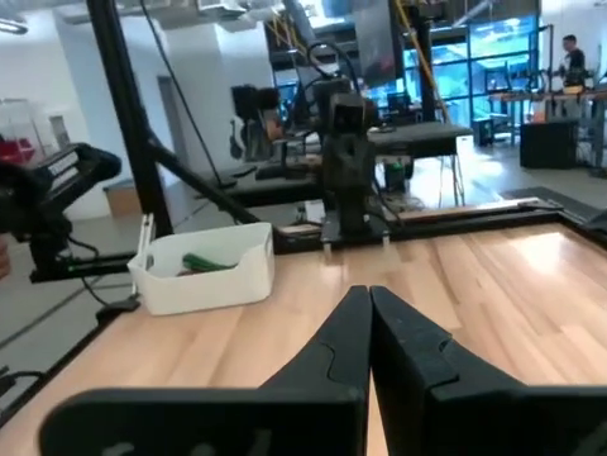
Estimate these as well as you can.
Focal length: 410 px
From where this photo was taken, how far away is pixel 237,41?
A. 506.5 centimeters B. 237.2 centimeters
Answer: A
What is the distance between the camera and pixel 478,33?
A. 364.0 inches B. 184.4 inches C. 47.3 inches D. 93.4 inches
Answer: B
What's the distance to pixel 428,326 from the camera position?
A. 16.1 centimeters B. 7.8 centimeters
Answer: B
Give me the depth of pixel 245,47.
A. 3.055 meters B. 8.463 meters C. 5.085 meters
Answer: C
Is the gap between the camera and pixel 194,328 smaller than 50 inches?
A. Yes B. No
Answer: A
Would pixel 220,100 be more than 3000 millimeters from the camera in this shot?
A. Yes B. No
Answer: A
